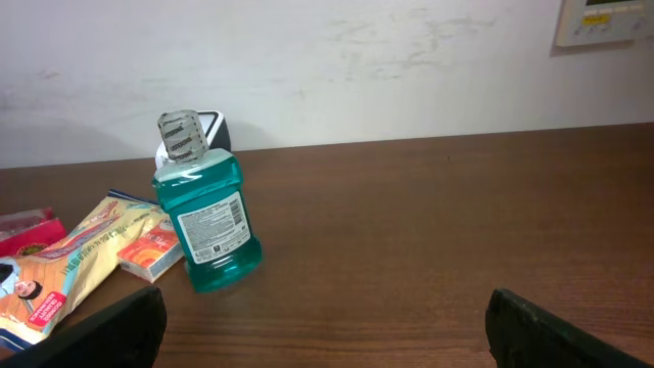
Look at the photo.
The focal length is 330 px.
Query: If a conveyor moved the bottle at (196,183) sideways until it reached the gripper, would it carry the bottle at (196,183) left or right in the camera image?
Result: Right
Query: Is the bottle at (196,183) less or more of a hazard to an arm working on the left side of the view than to one on the right?
Result: More
